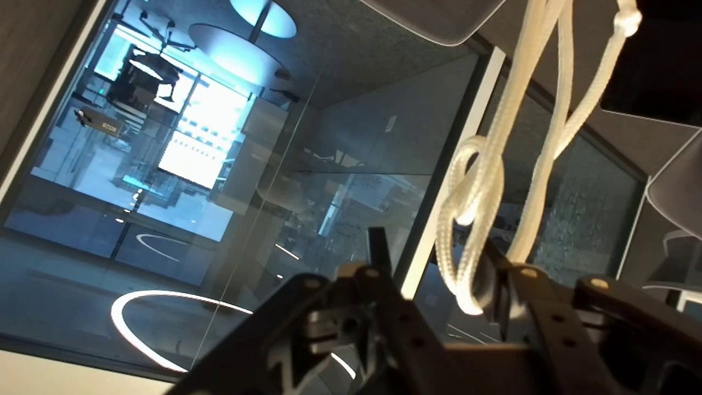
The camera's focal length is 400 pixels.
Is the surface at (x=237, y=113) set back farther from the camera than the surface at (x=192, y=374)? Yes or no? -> Yes
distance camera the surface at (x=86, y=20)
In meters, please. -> About 1.61 meters from the camera.
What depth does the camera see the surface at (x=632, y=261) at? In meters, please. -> Depth: 3.04 meters.
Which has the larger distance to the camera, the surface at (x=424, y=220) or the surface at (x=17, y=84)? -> Looks like the surface at (x=424, y=220).
